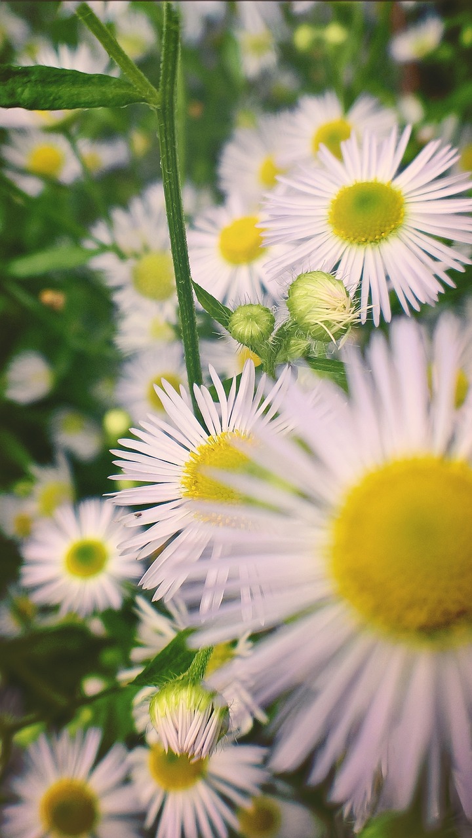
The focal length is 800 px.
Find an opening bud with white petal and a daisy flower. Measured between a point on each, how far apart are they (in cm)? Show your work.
Opening bud with white petal: pixel (189, 718), depth ≈ 6.2 cm
Daisy flower: pixel (185, 467), depth ≈ 6.8 cm
Gap across the image ≈ 1.9 cm
Depth gap = 6.8 - 6.2 = 0.6 cm
Distance = sqrt(gap across the image^2 + depth gap^2) = sqrt(1.9^2 + 0.6^2) = 2.0 cm
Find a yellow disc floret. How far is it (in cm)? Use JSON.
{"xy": [366, 212], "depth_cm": 7.3}
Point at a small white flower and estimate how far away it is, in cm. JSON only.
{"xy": [77, 560], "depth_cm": 10.2}
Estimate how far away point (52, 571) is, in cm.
10.2
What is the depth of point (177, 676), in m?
0.062
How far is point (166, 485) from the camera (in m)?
0.067
